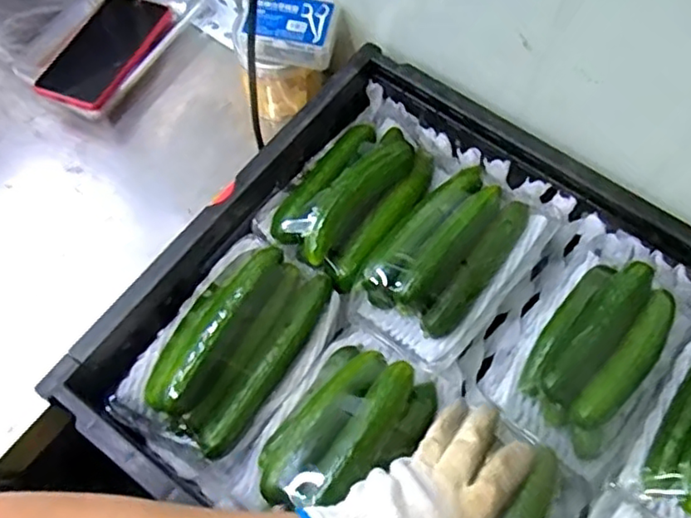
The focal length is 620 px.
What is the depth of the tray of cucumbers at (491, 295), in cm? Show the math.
Opposite edges: (389, 340), (544, 185)
Physical size ~ 18.3 cm
Apparent size = sqrt((544 - 389)**2 + (340 - 185)**2) = 219 px
Distance from the camera = focal length * physical size / apparent size = 620 * 18.3 / 219 = 51.8 cm
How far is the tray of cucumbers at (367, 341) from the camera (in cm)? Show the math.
Opposite edges: (230, 497), (460, 370)
Physical size ~ 19.0 cm
Apparent size = sqrt((460 - 230)**2 + (497 - 370)**2) = 263 px
Distance from the camera = focal length * physical size / apparent size = 620 * 19.0 / 263 = 44.8 cm
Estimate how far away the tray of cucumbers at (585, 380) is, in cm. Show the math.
Opposite edges: (654, 260), (528, 435)
Physical size ~ 17.0 cm
Apparent size = sqrt((654 - 528)**2 + (435 - 260)**2) = 216 px
Distance from the camera = focal length * physical size / apparent size = 620 * 17.0 / 216 = 48.8 cm
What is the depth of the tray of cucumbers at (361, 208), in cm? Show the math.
Opposite edges: (403, 134), (302, 260)
Physical size ~ 13.7 cm
Apparent size = sqrt((403 - 302)**2 + (260 - 134)**2) = 161 px
Distance from the camera = focal length * physical size / apparent size = 620 * 13.7 / 161 = 52.8 cm
